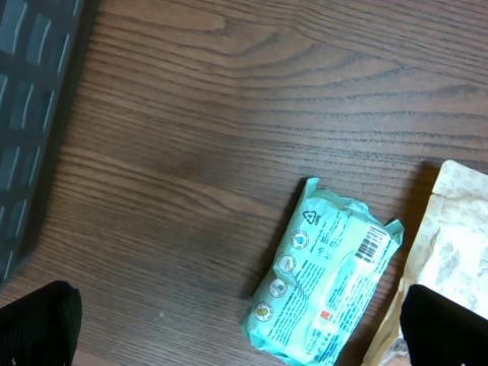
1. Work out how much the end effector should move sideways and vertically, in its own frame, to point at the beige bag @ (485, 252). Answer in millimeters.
The alignment correction needed for the beige bag @ (485, 252) in the gripper's own frame is 150 millimeters right and 52 millimeters down.
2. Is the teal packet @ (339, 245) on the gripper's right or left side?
Hmm, right.
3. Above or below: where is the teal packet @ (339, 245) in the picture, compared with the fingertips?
In the picture, the teal packet @ (339, 245) is above the fingertips.
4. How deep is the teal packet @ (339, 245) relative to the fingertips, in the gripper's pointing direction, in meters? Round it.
Still 0.11 meters.
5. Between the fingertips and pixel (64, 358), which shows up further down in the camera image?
In the camera image, pixel (64, 358) appears further down.
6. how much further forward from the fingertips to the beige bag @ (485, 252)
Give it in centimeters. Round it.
9 centimeters or so.
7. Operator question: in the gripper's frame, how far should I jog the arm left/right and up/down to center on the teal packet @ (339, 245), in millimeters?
It's 70 millimeters right and 65 millimeters down in the gripper's frame.
